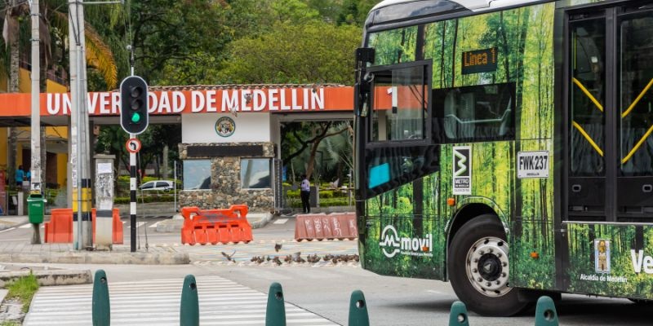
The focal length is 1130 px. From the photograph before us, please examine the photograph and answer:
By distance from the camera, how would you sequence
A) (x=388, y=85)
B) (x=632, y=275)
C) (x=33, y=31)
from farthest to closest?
(x=33, y=31) → (x=388, y=85) → (x=632, y=275)

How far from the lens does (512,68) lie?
1170cm

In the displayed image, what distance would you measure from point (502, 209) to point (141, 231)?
26.6 m

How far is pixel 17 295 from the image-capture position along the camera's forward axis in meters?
15.2

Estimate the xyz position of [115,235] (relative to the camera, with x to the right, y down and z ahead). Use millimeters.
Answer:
(-5256, 1799, 28156)

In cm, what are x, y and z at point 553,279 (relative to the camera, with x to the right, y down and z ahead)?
(224, 116, 1118)

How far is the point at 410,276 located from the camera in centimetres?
1281

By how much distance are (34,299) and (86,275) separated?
254 centimetres

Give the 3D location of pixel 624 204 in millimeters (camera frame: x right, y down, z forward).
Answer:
(2808, 388, 10641)

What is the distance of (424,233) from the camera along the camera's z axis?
1264 cm

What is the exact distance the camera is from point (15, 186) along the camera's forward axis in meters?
48.2

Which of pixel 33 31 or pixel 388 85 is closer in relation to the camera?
pixel 388 85

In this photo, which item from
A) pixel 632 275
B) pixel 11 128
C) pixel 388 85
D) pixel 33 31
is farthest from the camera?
pixel 11 128

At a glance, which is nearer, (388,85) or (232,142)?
(388,85)

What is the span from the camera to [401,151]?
42.2ft

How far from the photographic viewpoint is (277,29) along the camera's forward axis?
5466cm

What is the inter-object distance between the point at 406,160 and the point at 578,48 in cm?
257

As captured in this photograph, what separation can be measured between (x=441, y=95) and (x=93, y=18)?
34714 millimetres

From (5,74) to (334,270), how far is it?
34020 millimetres

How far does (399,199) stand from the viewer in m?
12.9

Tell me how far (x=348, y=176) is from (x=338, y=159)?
510cm

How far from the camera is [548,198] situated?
11.3m

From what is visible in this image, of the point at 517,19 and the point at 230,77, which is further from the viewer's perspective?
the point at 230,77
